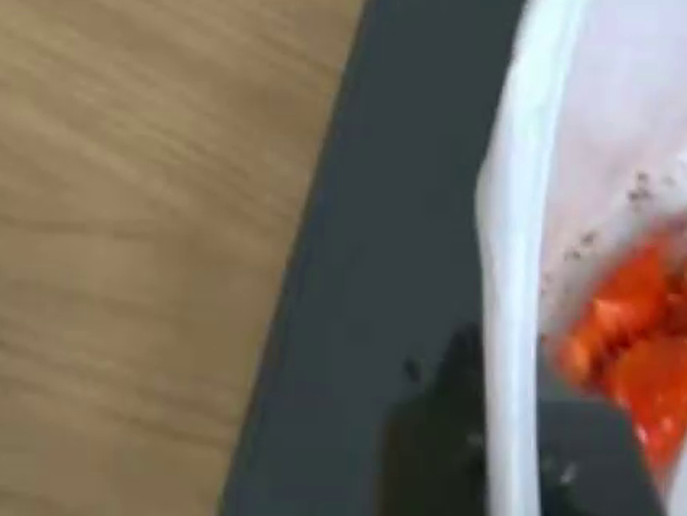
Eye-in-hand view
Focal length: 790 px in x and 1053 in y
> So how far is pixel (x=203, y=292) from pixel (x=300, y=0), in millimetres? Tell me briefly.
A string stretched from pixel (x=203, y=292) to pixel (x=300, y=0) would measure 65mm.
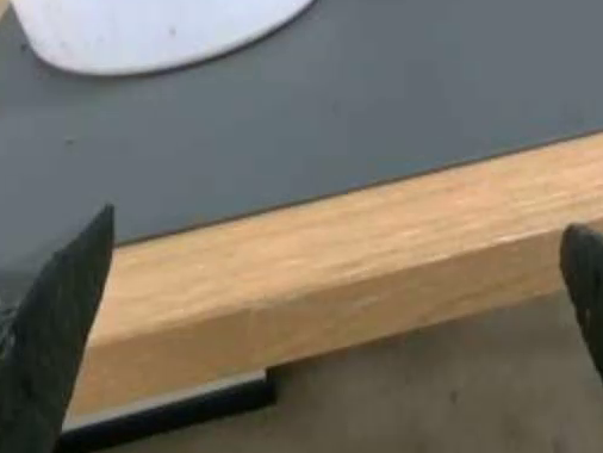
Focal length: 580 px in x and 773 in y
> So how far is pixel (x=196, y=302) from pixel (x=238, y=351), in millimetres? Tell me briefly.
A string stretched from pixel (x=196, y=302) to pixel (x=238, y=351) would measure 20mm.
